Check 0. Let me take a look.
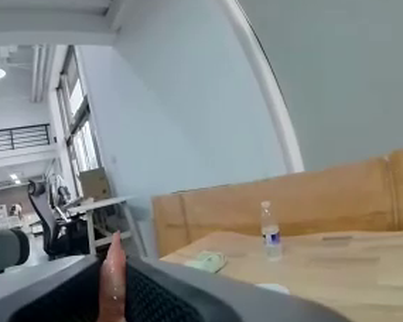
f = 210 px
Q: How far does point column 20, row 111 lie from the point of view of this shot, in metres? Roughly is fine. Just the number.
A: 5.0
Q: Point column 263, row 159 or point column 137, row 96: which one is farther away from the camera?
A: point column 137, row 96
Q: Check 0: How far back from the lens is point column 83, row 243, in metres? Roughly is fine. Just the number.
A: 1.8
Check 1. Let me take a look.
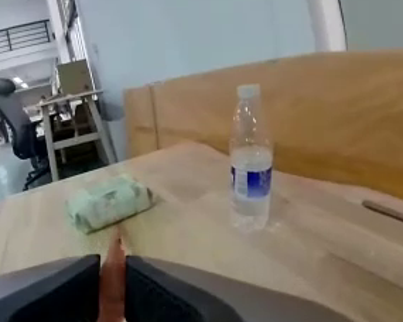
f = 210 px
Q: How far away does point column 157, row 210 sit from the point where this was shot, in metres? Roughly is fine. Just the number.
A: 0.4
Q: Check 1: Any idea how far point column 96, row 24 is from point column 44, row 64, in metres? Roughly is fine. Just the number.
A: 5.2
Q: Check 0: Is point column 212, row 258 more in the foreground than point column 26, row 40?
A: Yes
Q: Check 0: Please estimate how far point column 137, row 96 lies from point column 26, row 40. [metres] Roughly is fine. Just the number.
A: 1.2
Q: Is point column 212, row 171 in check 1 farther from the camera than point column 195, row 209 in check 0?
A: No
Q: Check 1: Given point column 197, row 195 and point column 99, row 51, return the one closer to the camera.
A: point column 197, row 195
